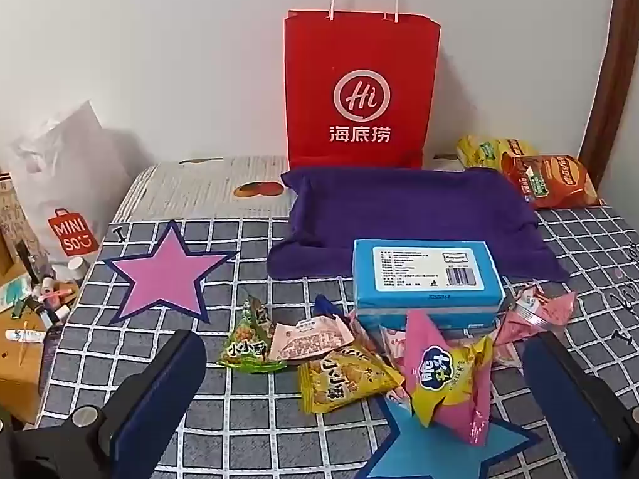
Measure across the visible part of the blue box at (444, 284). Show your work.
Actual size ≈ 15.7 cm
Edges: (353, 284), (501, 284)
Size in pixels = 501 − 353 = 148 px
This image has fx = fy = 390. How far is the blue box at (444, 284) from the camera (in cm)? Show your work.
Distance from the camera = focal length × actual size / size in pixels = 390 × 15.7 / 148 = 41.4 cm
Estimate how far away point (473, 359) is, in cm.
29.7
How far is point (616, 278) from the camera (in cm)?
47.9
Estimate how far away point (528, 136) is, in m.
0.791
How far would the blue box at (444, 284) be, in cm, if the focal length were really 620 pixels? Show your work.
Distance from the camera = focal length × actual size / size in pixels = 620 × 15.7 / 148 = 65.8 cm
